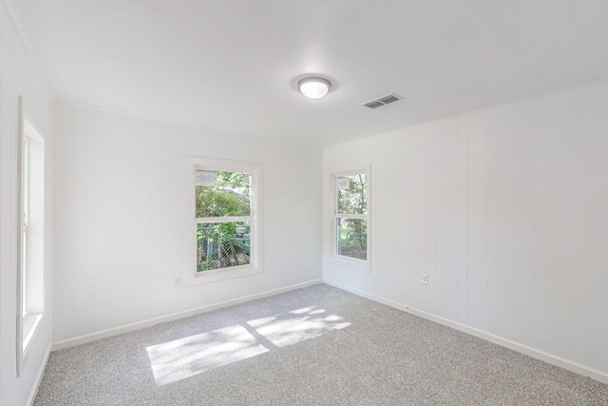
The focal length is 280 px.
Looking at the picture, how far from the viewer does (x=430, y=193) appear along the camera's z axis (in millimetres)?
3359

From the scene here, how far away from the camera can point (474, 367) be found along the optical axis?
237 cm

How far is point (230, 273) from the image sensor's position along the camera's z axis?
388 centimetres

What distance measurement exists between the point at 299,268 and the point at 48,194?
10.6 ft

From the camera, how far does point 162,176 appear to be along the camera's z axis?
3.29 metres

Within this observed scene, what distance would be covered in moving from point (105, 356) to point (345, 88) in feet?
10.4

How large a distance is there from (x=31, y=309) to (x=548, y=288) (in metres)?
4.31

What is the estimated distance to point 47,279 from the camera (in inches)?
96.1

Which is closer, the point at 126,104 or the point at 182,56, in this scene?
the point at 182,56

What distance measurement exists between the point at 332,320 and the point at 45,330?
2.69 metres

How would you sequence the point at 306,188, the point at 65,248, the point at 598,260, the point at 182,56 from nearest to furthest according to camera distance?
1. the point at 182,56
2. the point at 598,260
3. the point at 65,248
4. the point at 306,188

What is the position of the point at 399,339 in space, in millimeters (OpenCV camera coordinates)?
(963, 1380, 2861)

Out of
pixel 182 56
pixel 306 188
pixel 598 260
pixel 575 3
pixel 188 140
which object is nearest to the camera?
pixel 575 3

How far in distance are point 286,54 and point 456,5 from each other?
98cm

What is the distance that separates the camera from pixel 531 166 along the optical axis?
8.46 feet

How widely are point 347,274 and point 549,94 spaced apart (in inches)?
127

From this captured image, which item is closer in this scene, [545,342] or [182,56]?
[182,56]

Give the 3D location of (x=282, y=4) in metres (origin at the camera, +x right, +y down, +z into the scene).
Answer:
(-0.11, -0.98, 1.40)

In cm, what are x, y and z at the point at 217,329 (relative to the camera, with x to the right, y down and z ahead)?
(-95, 138, 310)

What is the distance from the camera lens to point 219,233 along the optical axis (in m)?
3.91

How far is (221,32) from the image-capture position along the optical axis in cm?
163

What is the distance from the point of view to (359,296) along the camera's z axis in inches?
164
